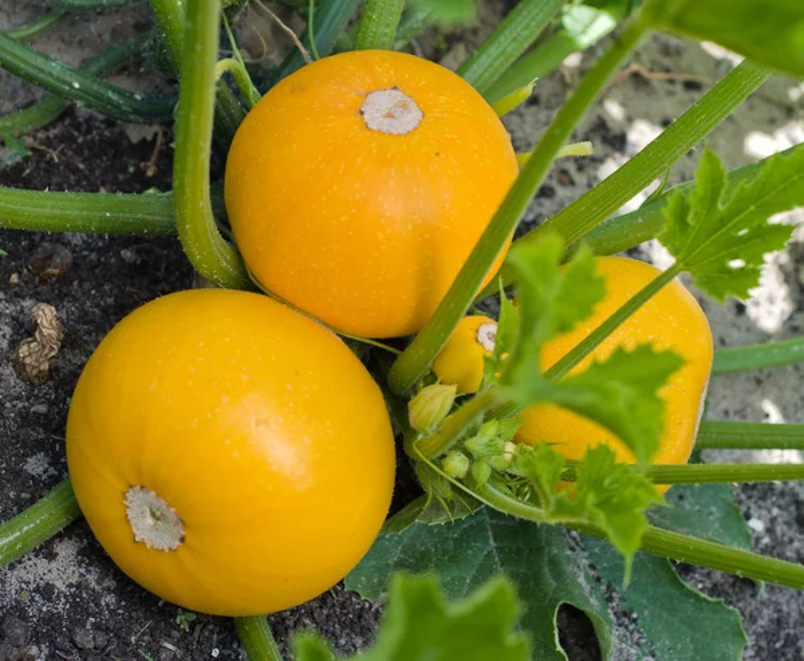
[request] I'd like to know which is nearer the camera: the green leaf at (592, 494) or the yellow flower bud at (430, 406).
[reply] The green leaf is the nearer one.
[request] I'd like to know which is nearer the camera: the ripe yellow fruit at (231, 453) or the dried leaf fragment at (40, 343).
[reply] The ripe yellow fruit is the nearer one.
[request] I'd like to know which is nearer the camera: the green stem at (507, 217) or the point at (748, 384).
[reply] The green stem at (507, 217) is the nearer one.
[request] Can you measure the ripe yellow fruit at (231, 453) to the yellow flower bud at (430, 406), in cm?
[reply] Estimated: 8.7 cm.
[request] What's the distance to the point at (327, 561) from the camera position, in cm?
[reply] That's 59.6 cm.
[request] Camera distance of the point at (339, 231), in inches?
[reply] Roughly 23.2 in.
